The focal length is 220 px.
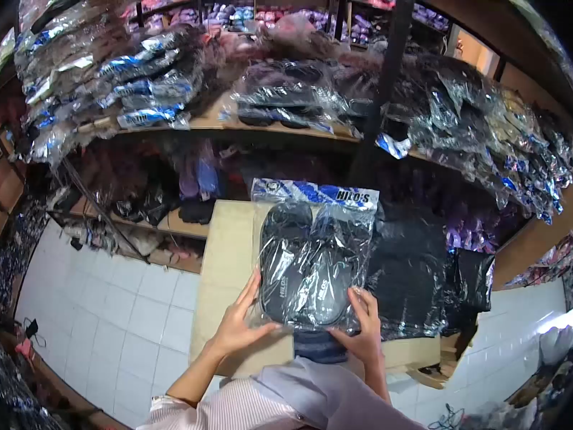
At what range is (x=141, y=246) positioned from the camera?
126.4 cm

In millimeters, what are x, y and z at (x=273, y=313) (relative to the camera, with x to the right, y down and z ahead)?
(-20, 159, 330)

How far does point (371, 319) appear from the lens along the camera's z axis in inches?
12.41

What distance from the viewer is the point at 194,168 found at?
914mm

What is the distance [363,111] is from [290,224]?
11.56 inches

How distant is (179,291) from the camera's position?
129.5 centimetres

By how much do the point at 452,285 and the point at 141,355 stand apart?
5.907 ft

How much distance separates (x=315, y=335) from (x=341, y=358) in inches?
3.42

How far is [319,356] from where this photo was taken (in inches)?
16.77

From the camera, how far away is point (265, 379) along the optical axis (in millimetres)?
228

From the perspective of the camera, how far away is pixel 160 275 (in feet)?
4.378

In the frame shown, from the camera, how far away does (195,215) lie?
92.6cm

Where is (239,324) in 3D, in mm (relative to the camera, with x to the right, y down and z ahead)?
(-71, 171, 307)

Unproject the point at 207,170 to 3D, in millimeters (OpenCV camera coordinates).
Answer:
(-339, -196, 902)

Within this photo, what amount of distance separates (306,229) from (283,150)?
643 millimetres

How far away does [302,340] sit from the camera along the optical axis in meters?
0.449
